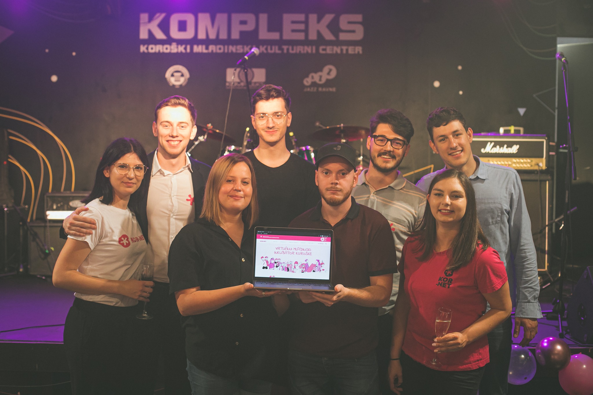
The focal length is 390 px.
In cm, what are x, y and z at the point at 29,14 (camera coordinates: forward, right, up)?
(619, -426, 292)

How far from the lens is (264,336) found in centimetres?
194

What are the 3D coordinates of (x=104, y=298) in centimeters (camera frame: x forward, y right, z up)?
(218, -108, -57)

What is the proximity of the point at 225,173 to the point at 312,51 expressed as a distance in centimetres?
473

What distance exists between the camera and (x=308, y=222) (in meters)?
2.12

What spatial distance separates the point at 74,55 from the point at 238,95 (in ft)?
8.84

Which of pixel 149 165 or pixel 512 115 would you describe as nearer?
pixel 149 165

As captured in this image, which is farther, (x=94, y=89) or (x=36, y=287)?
(x=94, y=89)

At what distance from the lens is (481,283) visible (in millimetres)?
1869

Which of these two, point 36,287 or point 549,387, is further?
point 36,287

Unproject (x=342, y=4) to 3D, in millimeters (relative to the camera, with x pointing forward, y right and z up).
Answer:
(6078, 723, 3030)

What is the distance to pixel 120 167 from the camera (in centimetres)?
229

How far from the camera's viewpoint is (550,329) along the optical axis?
11.9 ft

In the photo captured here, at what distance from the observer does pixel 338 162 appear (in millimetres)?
2080

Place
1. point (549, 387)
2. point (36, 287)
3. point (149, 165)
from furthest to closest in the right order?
point (36, 287) → point (549, 387) → point (149, 165)

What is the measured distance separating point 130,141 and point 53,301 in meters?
2.78

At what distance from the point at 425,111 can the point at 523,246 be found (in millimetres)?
4194

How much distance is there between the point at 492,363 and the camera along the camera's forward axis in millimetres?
2289

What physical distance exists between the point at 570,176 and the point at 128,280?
13.6 ft

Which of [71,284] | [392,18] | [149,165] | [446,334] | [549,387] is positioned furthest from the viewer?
[392,18]

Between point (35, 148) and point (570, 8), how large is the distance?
8.74 meters

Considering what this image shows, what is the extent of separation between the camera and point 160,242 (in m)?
2.51

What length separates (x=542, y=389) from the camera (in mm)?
3209
